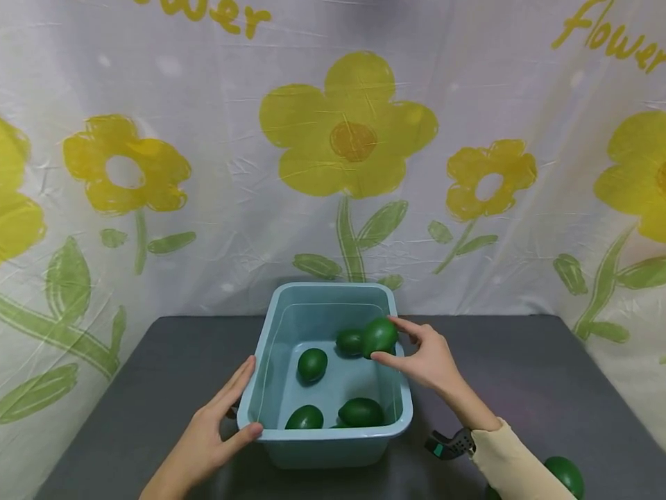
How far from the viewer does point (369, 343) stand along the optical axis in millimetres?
509

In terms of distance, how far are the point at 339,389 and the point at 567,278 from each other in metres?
0.59

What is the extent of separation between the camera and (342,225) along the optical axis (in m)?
0.65

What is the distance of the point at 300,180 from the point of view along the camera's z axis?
1.897 feet

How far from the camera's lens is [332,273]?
755mm

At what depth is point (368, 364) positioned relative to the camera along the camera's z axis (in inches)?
27.19

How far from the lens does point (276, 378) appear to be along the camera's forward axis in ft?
2.20

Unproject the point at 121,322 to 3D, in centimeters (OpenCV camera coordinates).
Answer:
(-39.2, 15.1, 67.9)

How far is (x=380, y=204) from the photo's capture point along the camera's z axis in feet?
2.06

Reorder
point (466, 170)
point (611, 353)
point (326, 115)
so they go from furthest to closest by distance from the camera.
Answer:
point (611, 353)
point (466, 170)
point (326, 115)

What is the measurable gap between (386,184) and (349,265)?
22.8 cm

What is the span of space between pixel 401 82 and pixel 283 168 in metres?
0.23

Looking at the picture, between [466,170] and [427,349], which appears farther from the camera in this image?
[466,170]

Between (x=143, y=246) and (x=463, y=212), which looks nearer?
(x=463, y=212)

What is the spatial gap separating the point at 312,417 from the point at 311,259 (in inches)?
12.75

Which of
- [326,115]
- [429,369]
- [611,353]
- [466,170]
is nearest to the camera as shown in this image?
[429,369]

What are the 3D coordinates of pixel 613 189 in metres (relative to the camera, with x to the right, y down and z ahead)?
(0.539, -0.130, 0.585)

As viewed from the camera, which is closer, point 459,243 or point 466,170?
point 466,170

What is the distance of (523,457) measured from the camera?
14.78 inches

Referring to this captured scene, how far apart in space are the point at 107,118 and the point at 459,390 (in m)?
0.65

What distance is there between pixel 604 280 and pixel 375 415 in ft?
1.86

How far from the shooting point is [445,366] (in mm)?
453

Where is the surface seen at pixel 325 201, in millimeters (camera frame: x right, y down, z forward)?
(-12, -97, 605)
